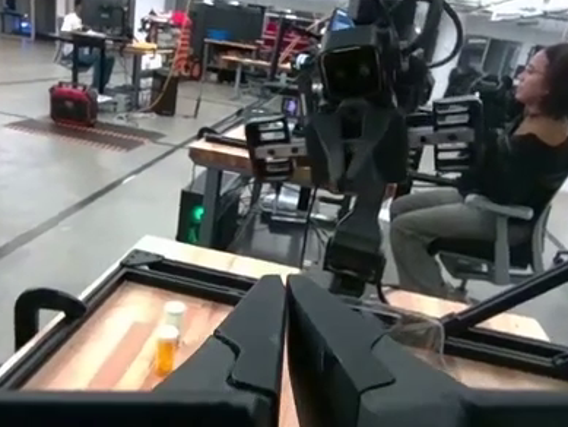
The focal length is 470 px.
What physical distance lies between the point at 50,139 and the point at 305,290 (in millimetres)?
5326

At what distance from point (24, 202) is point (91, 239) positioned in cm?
75.3

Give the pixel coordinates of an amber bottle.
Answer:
[167, 347]

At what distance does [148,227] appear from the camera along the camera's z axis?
3.21m

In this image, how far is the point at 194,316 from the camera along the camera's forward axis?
731mm

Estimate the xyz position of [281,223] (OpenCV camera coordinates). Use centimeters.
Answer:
(-2.5, 6.1, 301.2)

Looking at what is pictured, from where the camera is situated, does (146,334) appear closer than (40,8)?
Yes

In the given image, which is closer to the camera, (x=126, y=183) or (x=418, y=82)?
(x=418, y=82)

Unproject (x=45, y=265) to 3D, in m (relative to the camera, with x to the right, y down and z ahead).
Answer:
(-1.321, 0.288, 2.519)

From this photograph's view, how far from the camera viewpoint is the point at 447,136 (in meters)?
0.41

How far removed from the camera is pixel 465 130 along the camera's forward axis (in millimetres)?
401

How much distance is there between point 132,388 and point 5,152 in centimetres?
441.1

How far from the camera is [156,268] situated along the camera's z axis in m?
0.83

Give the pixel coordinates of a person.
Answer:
(538, 139)

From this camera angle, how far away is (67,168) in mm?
4034

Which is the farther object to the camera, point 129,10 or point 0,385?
point 129,10

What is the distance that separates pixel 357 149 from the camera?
1.331ft

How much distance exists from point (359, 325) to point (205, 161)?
183.4 centimetres

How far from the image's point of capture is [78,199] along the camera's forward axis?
344.9cm
